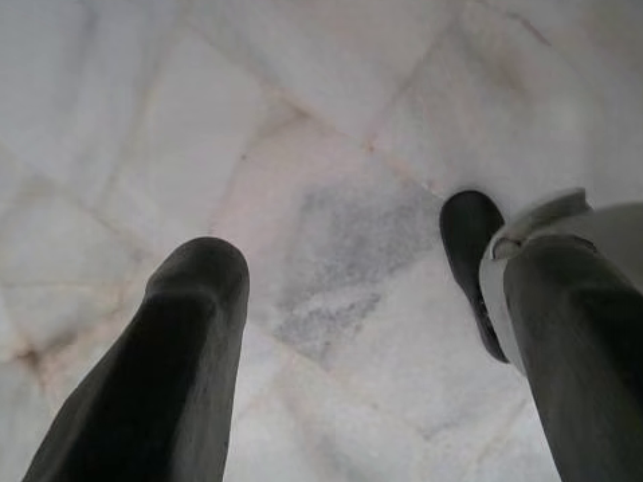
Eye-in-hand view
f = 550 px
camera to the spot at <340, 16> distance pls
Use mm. 582 mm
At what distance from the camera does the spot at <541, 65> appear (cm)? 54.9 cm
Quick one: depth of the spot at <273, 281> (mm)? 627 mm
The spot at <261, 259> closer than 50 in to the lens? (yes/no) yes
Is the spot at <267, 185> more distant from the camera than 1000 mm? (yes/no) no
